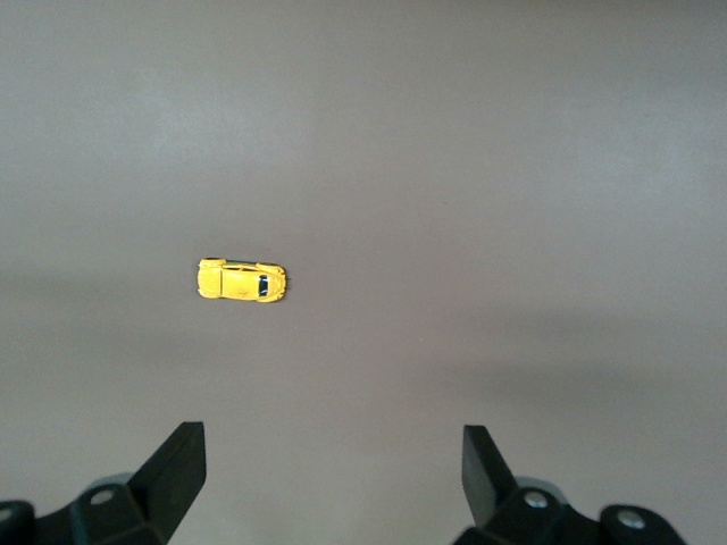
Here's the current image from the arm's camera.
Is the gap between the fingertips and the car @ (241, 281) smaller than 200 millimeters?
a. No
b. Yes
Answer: a
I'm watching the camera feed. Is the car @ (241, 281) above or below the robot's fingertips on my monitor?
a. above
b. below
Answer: a
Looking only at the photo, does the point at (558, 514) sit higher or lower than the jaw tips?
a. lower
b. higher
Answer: a
